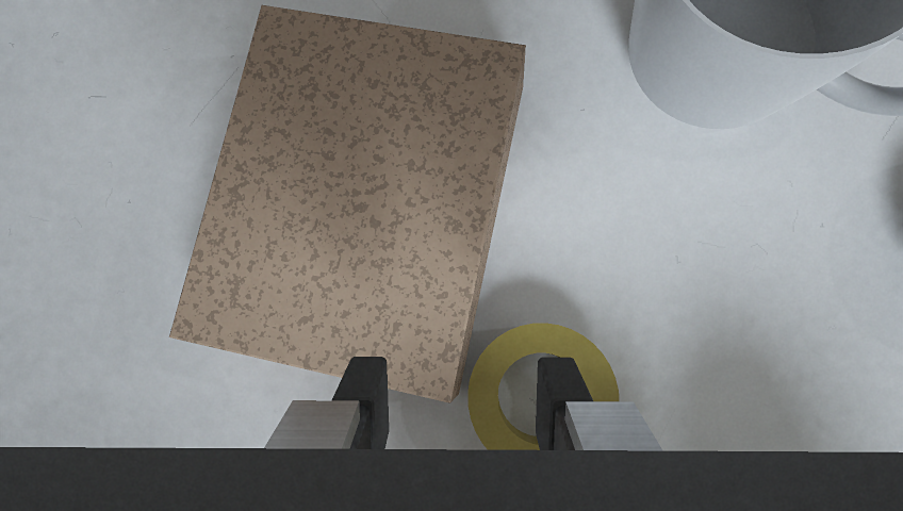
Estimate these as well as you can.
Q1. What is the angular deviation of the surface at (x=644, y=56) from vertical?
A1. 7 deg.

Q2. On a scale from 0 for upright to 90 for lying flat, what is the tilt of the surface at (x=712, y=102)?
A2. 6 deg.

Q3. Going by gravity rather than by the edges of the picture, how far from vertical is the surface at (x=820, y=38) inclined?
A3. 9 deg.

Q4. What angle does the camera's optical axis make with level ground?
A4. 80 deg.

